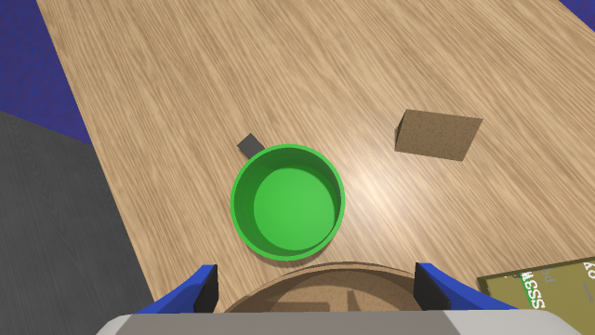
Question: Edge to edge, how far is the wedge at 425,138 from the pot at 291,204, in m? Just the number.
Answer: 0.08

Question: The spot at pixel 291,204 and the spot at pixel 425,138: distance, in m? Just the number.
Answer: 0.17

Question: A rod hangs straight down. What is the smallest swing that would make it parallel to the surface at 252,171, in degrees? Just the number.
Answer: 2

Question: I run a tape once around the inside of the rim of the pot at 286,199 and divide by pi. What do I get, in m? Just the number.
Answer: 0.11

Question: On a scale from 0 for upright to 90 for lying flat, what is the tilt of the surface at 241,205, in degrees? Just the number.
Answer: 2

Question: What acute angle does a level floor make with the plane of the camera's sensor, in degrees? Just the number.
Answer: 16

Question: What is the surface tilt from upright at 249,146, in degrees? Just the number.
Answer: 90

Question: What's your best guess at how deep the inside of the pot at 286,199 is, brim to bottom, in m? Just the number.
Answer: 0.06

